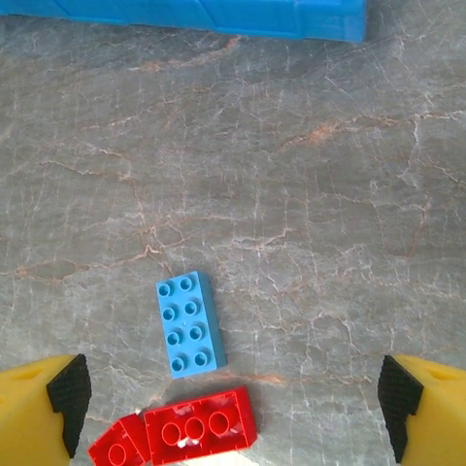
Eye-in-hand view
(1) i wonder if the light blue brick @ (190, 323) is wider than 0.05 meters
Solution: No.
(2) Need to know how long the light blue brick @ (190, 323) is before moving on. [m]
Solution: 0.062 meters.
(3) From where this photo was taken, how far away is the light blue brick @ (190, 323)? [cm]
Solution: 24.5 centimeters.
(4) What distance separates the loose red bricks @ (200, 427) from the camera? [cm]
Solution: 23.2 centimeters.
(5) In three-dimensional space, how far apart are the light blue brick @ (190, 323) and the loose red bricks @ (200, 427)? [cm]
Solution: 6.3 centimeters.
